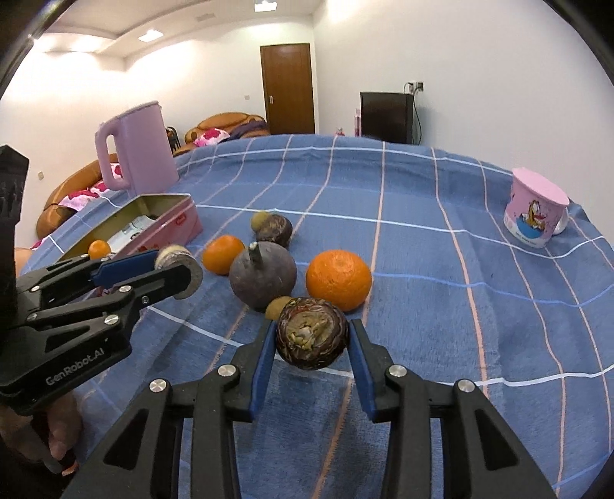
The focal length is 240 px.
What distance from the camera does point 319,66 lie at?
2970mm

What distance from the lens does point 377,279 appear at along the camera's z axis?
0.619ft

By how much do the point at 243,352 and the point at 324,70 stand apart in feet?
13.50

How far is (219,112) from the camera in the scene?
10.718ft

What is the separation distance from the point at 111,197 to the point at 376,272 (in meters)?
0.62

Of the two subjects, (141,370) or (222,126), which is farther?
(222,126)

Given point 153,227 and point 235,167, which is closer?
point 153,227

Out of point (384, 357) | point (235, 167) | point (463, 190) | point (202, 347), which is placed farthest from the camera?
point (235, 167)

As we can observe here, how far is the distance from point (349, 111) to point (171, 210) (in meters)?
2.89

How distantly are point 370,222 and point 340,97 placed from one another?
10.396 ft

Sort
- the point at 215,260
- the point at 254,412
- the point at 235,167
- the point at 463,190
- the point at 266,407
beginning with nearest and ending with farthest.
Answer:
the point at 254,412 → the point at 266,407 → the point at 215,260 → the point at 463,190 → the point at 235,167

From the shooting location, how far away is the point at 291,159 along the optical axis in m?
0.39

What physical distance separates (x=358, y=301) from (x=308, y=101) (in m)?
4.50

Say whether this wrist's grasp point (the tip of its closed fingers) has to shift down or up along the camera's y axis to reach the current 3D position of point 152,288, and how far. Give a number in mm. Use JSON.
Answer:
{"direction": "up", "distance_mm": 23}

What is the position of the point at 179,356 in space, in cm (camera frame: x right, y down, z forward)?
(-9.2, 6.6, 13.9)

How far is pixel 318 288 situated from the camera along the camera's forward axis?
157 millimetres

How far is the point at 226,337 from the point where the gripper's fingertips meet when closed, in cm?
6.7

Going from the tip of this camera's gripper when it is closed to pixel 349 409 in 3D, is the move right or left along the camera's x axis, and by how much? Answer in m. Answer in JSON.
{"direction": "right", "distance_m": 0.021}

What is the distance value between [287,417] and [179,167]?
1.954 ft

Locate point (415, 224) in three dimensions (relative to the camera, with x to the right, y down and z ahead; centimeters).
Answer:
(12.4, -4.7, 25.4)

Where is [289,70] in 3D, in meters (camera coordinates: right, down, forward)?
(-0.360, -3.395, 3.077)

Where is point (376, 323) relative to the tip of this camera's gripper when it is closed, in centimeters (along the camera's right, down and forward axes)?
(4.5, 0.5, 2.6)

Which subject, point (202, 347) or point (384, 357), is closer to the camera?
point (384, 357)

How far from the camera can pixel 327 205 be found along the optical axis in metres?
0.30

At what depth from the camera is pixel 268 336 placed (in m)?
0.10

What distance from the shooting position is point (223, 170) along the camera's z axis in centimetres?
43.5

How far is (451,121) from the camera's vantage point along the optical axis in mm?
995
